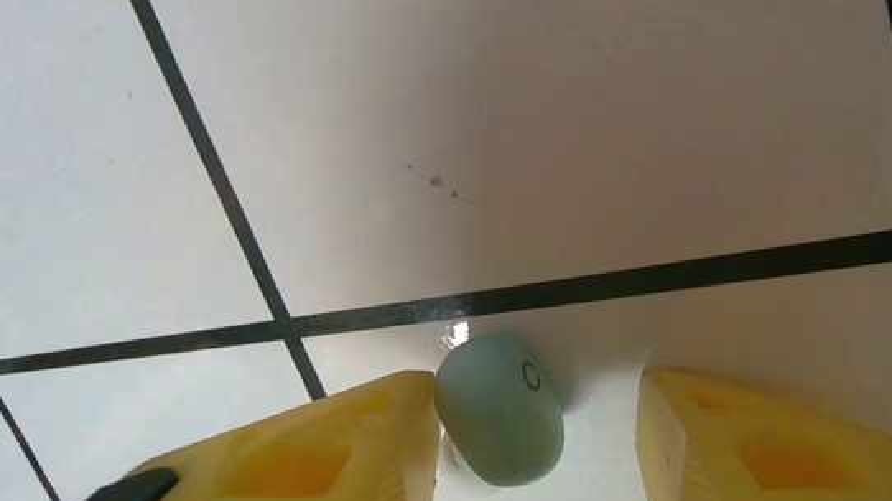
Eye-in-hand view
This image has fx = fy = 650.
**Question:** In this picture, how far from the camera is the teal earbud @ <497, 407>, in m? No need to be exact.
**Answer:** 0.09 m

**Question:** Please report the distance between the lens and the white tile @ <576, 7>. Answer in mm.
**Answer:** 76 mm

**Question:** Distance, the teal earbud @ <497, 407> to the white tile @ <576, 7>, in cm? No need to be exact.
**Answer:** 5 cm

